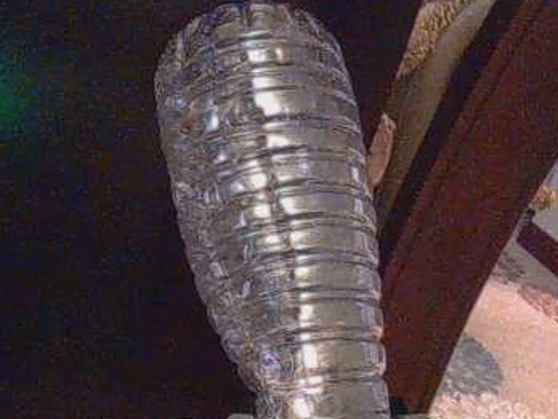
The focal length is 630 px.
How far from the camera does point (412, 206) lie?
363 millimetres

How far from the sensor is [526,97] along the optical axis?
32.9 centimetres

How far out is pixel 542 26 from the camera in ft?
1.01

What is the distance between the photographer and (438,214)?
0.36 m

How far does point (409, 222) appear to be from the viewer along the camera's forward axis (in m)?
0.37

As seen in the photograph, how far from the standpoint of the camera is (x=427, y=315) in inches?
15.51

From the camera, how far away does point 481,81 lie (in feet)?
1.07

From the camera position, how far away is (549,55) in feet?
1.03

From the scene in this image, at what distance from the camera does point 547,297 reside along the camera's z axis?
1834 mm
